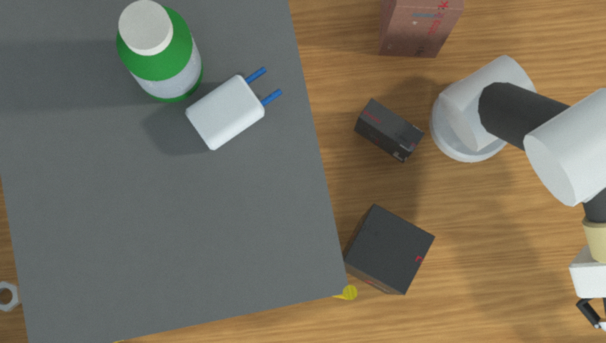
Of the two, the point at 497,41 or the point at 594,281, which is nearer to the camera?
the point at 594,281

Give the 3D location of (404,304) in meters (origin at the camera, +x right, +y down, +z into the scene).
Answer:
(0.125, 0.164, 1.120)

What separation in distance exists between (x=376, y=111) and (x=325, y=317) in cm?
26.3

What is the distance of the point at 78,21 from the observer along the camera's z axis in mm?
645

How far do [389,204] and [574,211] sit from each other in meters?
0.23

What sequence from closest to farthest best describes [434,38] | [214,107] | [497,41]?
[214,107] < [434,38] < [497,41]

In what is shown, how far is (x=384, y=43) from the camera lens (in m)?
1.10

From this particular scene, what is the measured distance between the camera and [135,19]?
0.53 meters

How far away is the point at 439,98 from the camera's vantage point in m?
1.04

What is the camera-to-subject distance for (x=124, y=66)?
25.24 inches

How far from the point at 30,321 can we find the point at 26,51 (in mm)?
188

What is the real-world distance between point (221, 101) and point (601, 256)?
0.52 m

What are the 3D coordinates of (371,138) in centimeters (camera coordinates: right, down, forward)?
(8.5, -4.1, 111.9)

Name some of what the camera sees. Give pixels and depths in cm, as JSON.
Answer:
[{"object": "bottle", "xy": [159, 51], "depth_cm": 54.0}, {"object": "box", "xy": [386, 251], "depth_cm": 93.5}]

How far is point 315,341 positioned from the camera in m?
1.11

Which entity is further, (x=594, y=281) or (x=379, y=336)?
(x=379, y=336)

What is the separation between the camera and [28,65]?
641 mm

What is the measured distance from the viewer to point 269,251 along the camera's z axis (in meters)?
0.62
